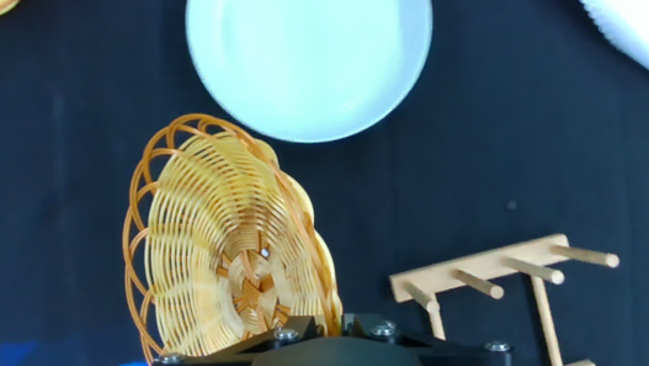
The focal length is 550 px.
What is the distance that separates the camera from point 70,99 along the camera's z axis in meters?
0.48

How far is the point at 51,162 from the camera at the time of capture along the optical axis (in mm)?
474

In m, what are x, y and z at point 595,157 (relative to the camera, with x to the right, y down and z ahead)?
(0.242, -0.023, 0.492)

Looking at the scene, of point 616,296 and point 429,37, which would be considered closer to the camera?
point 429,37

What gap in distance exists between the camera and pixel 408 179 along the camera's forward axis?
486 mm

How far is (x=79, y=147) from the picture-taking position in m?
0.47

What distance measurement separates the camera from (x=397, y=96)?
461 millimetres

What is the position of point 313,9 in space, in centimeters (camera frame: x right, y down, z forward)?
(-0.9, -14.9, 47.7)

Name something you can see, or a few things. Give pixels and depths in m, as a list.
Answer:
- pale green plate [308, 38]: 0.477 m

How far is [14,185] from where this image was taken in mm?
472

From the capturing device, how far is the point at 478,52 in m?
0.49

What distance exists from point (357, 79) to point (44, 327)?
0.33 metres

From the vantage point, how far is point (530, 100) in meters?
0.49

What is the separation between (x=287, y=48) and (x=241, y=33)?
0.04m

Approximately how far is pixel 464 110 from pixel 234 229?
0.31 m

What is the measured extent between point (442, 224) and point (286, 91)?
179mm
